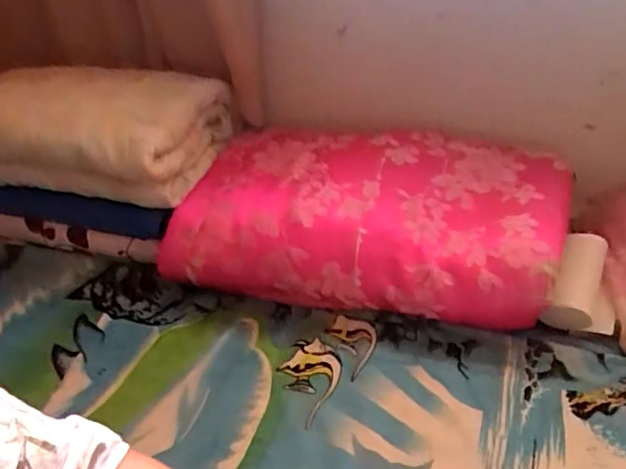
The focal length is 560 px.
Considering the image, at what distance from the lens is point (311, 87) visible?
127.0 centimetres

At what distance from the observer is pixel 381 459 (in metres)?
0.623

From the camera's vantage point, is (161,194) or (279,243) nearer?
(279,243)

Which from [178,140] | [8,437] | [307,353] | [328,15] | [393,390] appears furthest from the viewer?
[328,15]

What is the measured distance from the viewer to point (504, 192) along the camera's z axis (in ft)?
2.596

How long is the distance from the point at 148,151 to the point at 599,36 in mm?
668

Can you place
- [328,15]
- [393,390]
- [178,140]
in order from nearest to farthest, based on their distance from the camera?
1. [393,390]
2. [178,140]
3. [328,15]

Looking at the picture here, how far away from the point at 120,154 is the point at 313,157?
10.81 inches

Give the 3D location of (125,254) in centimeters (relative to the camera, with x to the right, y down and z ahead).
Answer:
(-28.9, 3.5, 91.0)

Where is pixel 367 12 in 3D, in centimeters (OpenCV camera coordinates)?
(8.8, -33.7, 89.1)

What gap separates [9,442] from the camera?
307mm

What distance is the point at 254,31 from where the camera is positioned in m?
0.934

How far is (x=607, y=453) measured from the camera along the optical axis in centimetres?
59.5

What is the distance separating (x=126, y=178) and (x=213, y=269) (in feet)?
0.597

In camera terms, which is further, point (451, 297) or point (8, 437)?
point (451, 297)

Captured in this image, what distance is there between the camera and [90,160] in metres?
0.830

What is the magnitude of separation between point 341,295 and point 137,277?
0.346 m

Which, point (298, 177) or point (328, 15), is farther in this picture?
point (328, 15)

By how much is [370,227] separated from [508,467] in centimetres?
35.2

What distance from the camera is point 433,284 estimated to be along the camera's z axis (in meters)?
0.733

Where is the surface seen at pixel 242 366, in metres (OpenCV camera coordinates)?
(-0.092, 0.179, 0.745)

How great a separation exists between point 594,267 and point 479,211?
0.203 metres

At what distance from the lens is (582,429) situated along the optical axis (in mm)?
625
